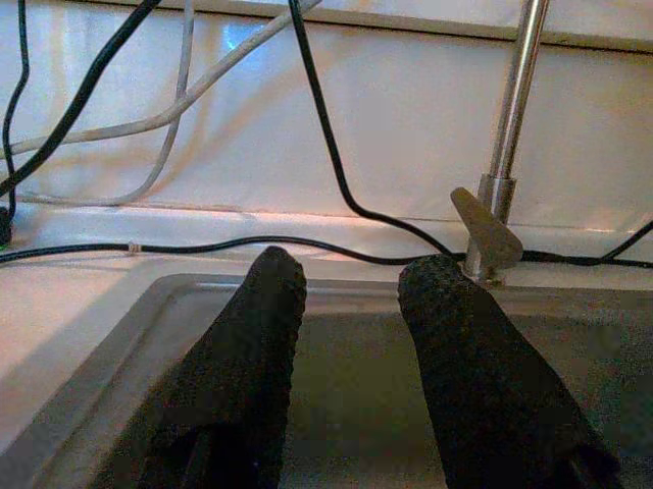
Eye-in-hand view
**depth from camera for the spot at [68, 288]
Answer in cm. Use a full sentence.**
The spot at [68, 288] has a depth from the camera of 28.5 centimetres.

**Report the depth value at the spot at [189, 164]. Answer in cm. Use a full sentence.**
Relative to the camera, the spot at [189, 164] sits at a depth of 35.2 centimetres.

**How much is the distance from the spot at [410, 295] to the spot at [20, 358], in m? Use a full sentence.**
The real-world distance between the spot at [410, 295] and the spot at [20, 358] is approximately 0.217 metres.

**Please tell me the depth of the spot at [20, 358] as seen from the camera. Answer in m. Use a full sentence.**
The spot at [20, 358] lies at roughly 0.211 metres from the camera.

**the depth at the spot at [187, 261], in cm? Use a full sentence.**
The spot at [187, 261] lies at roughly 34.3 centimetres from the camera.

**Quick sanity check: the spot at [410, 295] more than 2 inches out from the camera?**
Yes.

